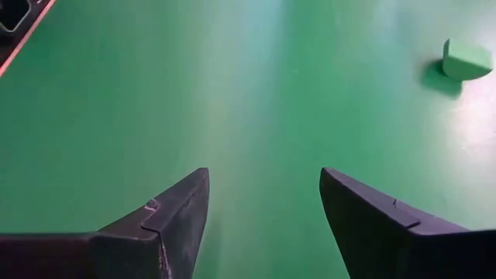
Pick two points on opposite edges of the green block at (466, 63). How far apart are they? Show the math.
Actual span ≈ 3.5 cm
Edge pixels: (462, 81), (471, 44)
Apparent span = sqrt((471 - 462)^2 + (81 - 44)^2) = 38 px
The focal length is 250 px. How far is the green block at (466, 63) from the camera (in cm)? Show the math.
Depth = focal length * actual span / apparent span = 250 * 3.5 / 38 = 23.0 cm
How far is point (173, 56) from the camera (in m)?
0.23
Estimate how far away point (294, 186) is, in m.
0.17
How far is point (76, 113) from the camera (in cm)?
19.1
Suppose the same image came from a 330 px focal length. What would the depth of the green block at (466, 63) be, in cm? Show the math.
Depth = focal length * actual span / apparent span = 330 * 3.5 / 38 = 30.4 cm
